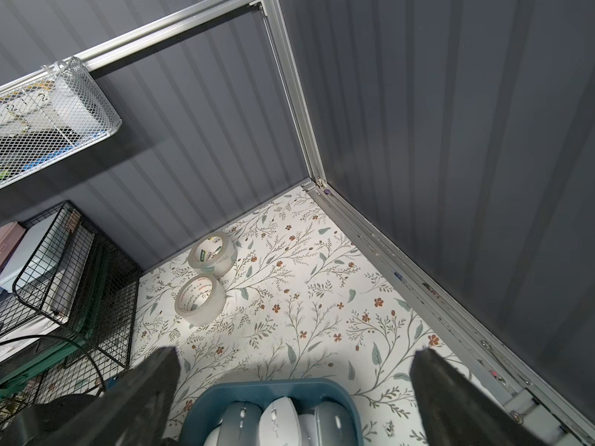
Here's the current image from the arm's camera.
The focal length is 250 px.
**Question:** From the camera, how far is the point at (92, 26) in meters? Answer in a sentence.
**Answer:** The camera is separated from the point at (92, 26) by 0.460 m.

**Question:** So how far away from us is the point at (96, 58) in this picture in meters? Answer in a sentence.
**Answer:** The point at (96, 58) is at a depth of 0.478 m.

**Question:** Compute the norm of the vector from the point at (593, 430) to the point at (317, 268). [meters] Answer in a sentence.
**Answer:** A string stretched from the point at (593, 430) to the point at (317, 268) would measure 0.420 m.

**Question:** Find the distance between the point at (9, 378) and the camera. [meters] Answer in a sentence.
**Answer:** The depth of the point at (9, 378) is 0.447 m.

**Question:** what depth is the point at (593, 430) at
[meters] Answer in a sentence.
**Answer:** The camera sees the point at (593, 430) at a depth of 0.301 m.

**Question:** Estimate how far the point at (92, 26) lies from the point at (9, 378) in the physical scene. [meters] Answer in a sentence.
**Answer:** The real-world distance between the point at (9, 378) and the point at (92, 26) is approximately 0.614 m.

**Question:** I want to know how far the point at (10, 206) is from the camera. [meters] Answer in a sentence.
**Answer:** The estimated depth of the point at (10, 206) from the camera is 0.542 m.

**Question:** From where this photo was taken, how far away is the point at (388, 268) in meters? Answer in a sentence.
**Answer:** From the lens, the point at (388, 268) is about 0.509 m away.

